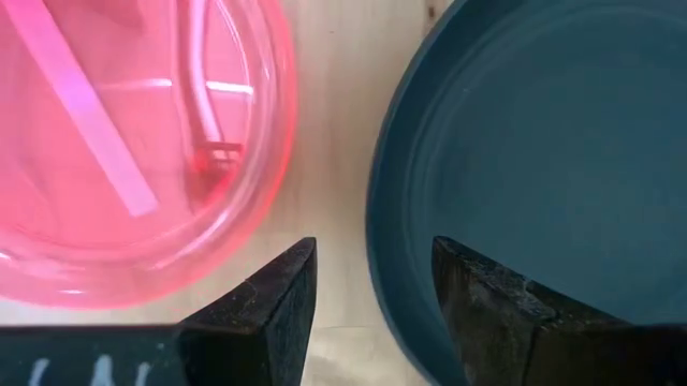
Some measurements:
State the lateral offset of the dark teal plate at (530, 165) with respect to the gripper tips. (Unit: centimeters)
Should be 6.1 centimeters right.
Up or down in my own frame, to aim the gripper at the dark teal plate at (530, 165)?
You'd move up.
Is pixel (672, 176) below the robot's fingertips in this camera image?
No.
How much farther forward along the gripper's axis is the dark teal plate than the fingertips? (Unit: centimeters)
I'd say 3.3 centimeters.
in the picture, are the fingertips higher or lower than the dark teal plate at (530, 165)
In the picture, the fingertips appear lower than the dark teal plate at (530, 165).
